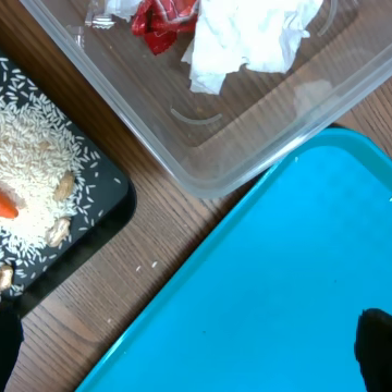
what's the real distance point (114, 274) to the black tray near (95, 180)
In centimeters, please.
8.3
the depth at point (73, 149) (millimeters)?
262
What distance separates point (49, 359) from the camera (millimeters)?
313
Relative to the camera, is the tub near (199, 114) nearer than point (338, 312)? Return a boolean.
True
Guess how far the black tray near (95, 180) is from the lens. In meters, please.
0.271
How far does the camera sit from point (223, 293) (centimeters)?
30.5
